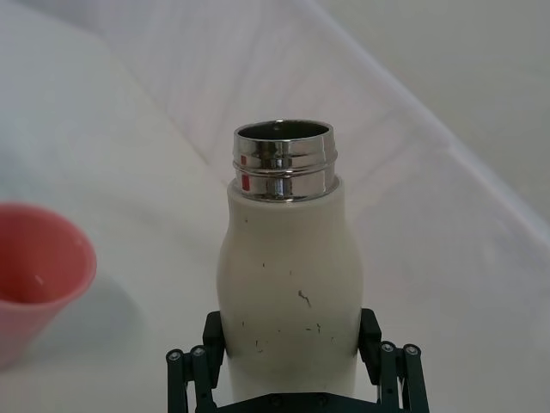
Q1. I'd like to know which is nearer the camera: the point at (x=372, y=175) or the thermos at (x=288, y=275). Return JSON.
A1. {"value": "thermos at (x=288, y=275)"}

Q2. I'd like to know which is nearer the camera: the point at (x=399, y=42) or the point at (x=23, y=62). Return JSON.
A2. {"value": "point at (x=23, y=62)"}

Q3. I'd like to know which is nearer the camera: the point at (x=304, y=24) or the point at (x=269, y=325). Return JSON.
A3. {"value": "point at (x=269, y=325)"}

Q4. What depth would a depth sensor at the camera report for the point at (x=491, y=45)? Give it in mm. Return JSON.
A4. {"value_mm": 494}

